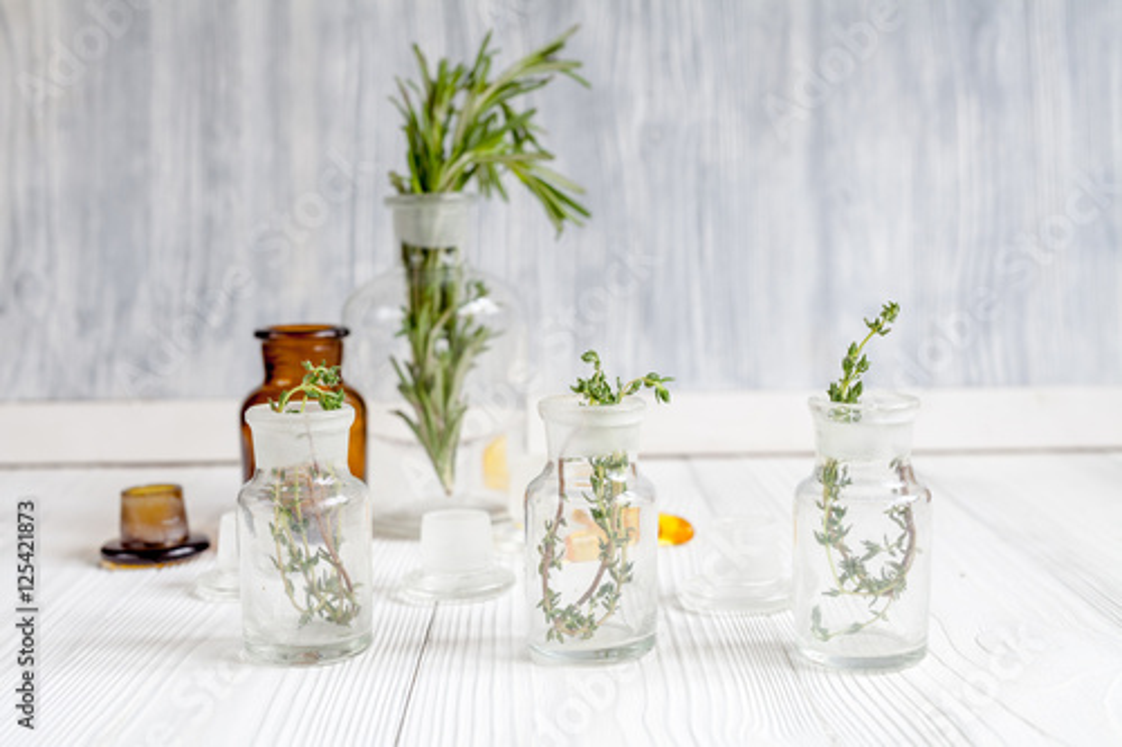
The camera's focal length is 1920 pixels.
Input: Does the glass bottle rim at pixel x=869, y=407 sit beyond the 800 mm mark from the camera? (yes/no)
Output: No
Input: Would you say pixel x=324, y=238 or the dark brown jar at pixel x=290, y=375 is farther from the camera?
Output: Pixel x=324, y=238
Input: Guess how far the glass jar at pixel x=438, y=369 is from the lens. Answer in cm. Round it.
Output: 74 cm
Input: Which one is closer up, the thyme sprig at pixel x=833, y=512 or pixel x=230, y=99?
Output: The thyme sprig at pixel x=833, y=512
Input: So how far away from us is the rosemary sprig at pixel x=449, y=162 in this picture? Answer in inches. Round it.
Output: 29 in
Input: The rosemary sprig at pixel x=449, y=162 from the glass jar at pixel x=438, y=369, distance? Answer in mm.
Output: 80 mm
